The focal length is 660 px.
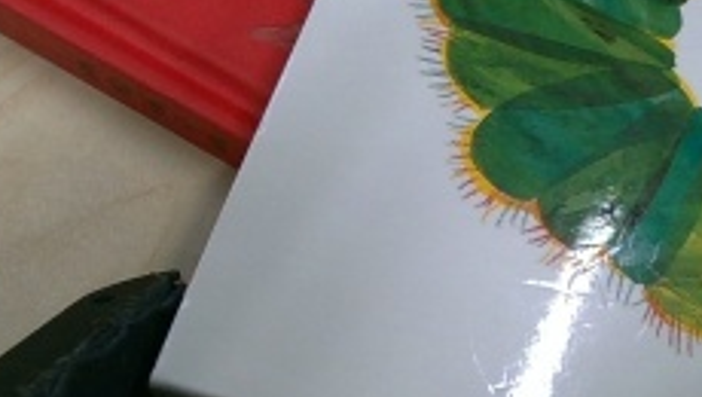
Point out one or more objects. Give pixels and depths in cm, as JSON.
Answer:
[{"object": "green caterpillar", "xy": [642, 172], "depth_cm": 9.8}, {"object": "red picture book", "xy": [114, 7], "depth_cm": 11.5}]

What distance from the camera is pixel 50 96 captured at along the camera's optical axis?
0.12 meters

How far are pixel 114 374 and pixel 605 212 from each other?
0.07 meters

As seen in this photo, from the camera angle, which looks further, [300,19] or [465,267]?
[300,19]

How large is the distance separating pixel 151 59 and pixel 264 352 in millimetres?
58

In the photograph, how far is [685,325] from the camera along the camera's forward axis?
88 millimetres

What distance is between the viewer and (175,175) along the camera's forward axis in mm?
115

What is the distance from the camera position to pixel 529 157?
9.7cm

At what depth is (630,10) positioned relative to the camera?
11.4 centimetres

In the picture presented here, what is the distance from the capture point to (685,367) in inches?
3.34

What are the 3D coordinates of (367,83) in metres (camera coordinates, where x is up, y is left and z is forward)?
(0.016, -0.003, 0.093)

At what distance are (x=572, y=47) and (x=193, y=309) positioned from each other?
73 mm

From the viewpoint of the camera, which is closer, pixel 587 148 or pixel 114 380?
pixel 114 380

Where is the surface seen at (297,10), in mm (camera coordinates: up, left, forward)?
(32, 9, 120)

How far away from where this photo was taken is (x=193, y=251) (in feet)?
0.36

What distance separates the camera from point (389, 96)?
9.6 centimetres

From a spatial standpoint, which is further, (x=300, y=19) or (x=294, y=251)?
(x=300, y=19)
